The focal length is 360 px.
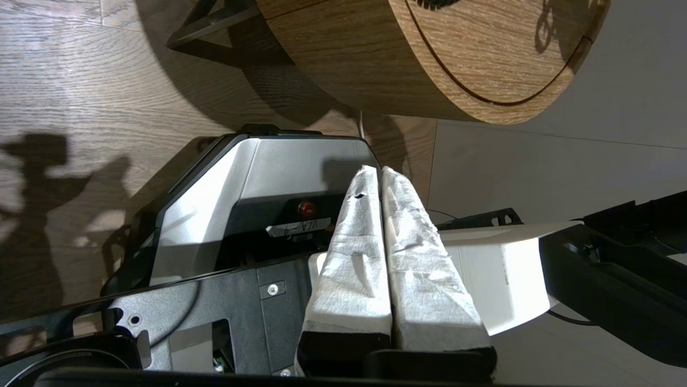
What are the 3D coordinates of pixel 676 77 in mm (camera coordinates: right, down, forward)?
(735, -255, 793)

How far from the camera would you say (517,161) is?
1097 millimetres

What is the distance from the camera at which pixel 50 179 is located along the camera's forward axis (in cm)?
64.9

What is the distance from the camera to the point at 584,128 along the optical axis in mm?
950

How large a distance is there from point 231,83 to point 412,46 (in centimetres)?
65.5

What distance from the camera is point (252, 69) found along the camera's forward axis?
0.825 meters

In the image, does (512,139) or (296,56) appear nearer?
(296,56)

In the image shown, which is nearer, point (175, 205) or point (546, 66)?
point (546, 66)

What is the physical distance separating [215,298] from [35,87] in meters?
0.536

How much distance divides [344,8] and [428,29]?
0.199ft

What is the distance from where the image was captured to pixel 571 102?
3.147 ft

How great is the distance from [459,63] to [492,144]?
0.943 meters

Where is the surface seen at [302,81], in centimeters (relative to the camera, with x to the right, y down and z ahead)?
(-10.3, -28.2, 91.2)

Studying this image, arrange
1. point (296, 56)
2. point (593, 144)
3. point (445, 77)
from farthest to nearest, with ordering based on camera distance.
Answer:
point (593, 144) → point (296, 56) → point (445, 77)

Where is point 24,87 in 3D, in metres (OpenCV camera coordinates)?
(-0.522, -0.173, 0.590)

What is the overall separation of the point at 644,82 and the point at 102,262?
1.277 metres

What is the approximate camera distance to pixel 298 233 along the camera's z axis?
72.1cm

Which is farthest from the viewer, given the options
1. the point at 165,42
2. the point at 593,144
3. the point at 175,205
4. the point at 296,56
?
the point at 593,144

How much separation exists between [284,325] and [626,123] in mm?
957

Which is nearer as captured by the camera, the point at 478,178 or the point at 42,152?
the point at 42,152

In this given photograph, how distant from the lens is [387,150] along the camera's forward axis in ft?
3.774

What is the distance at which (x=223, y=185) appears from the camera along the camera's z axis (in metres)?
0.563

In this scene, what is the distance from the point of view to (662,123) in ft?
2.716
